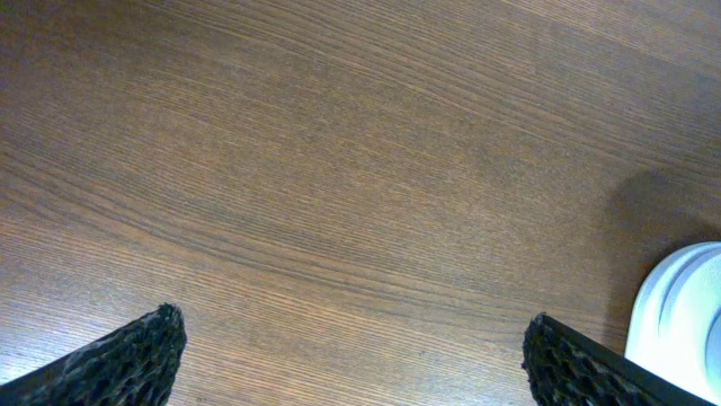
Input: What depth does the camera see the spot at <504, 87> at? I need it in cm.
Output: It's about 30 centimetres away.
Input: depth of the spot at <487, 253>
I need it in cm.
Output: It's about 29 centimetres away.
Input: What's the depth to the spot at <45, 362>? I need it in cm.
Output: The depth is 24 centimetres.
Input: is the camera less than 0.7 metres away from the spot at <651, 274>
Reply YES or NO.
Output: YES
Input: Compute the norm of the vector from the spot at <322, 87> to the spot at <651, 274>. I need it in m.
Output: ~0.30 metres
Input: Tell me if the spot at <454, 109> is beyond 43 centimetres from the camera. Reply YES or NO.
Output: NO
